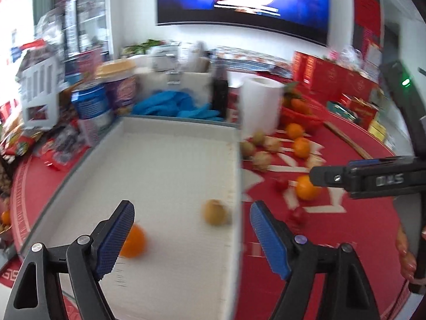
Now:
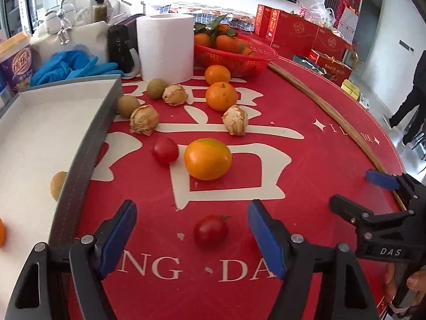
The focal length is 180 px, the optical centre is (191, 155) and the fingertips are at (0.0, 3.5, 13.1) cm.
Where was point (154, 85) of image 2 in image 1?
[259, 136]
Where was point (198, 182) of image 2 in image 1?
[301, 203]
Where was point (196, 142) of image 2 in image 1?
[301, 179]
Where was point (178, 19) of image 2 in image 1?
[276, 88]
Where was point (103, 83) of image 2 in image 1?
[224, 129]
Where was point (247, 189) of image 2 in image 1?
[326, 206]
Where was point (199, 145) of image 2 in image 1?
[306, 181]
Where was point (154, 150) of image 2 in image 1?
[278, 183]
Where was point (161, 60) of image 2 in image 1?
[261, 117]
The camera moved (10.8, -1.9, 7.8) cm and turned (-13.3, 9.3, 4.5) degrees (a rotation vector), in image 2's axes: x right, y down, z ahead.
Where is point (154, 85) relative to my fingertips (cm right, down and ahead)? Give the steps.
Match in image 1: (259, 136)
Lens distortion: too large to triangulate
Depth ≈ 20.7 cm
Right of the camera ≈ -4.6 cm
Down from the camera ≈ -8.6 cm
From the fingertips = (right, down, depth) − fingertips = (-4.6, -8.6, 20.7) − (0.0, 3.5, 13.1) = (-4.6, -12.1, 7.6) cm
Between the fingers? no
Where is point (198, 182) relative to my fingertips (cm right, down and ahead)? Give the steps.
Match in image 1: (301, 203)
Lens distortion: too large to triangulate
Depth ≈ 14.9 cm
Right of the camera = (x − centre x) × depth ÷ focal length = (198 − 191) × 14.9 ÷ 180 = 0.6 cm
Down from the camera = (y − centre y) × depth ÷ focal length = (182 − 155) × 14.9 ÷ 180 = 2.2 cm
From the fingertips = (right, down, depth) − fingertips = (0.6, 2.2, 14.9) − (0.0, 3.5, 13.1) = (0.6, -1.3, 1.8) cm
Between the fingers? no
